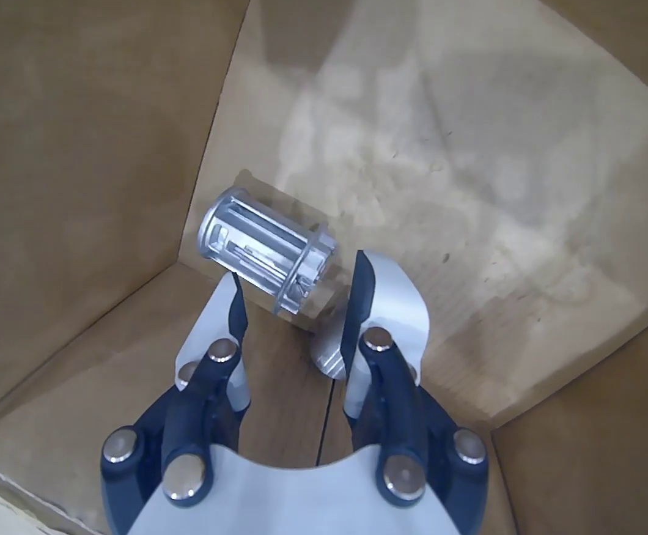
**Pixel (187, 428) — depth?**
roughly 6.6cm

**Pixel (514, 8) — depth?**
roughly 11.9cm

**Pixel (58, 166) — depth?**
roughly 8.8cm

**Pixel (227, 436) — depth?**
roughly 7.6cm

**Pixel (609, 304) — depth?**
roughly 17.3cm

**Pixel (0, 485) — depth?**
roughly 9.4cm

